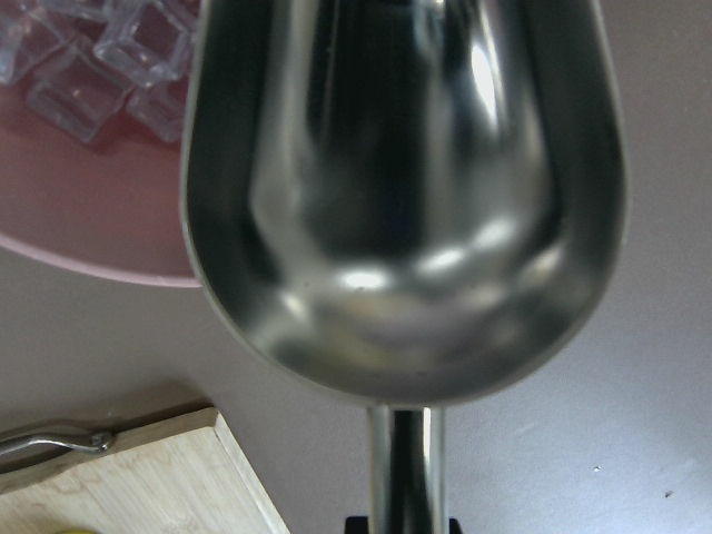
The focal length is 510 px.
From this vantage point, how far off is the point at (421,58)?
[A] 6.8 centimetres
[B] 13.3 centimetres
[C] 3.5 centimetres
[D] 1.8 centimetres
[B]
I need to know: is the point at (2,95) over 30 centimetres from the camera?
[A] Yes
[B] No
[B]
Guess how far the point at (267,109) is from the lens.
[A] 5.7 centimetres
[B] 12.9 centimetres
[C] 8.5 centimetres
[B]
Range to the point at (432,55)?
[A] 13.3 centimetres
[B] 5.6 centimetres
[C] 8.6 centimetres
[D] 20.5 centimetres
[A]
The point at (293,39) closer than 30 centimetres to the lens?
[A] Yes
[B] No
[A]
